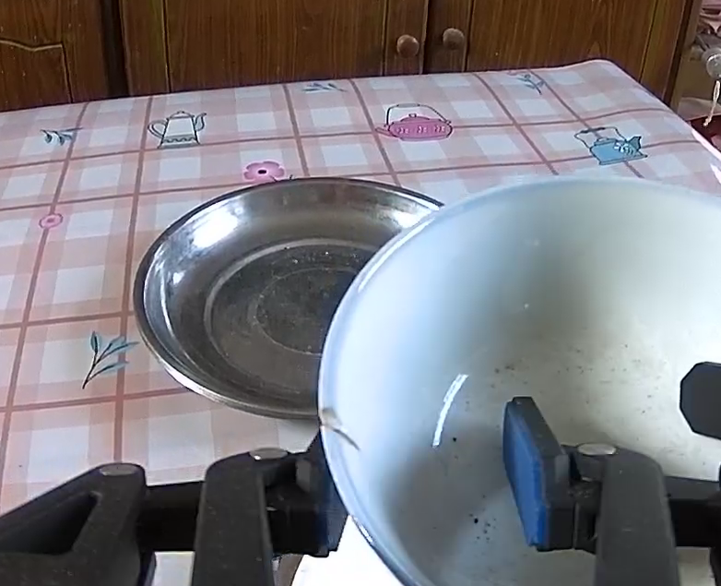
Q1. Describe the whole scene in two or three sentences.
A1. A white bowl with small dark specks inside is in the foreground, partly overlapping the view of a shiny round metal plate. The table is covered with a pink and white checked cloth printed with teapots, flowers and leaves, and brown wooden cupboard doors stand behind it. Dark gripper fingers with blue pads reach in from the bottom of the view.

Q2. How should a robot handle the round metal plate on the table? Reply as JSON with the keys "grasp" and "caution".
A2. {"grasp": "pinch the raised rim", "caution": "keep it level and expect a smooth, reflective surface"}

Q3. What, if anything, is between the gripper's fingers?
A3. The rim of the white bowl is between the gripper's fingers.

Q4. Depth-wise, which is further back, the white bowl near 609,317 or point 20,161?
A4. Point 20,161.

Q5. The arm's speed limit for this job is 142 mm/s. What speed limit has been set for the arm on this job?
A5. The arm's speed limit is 142 mm/s.

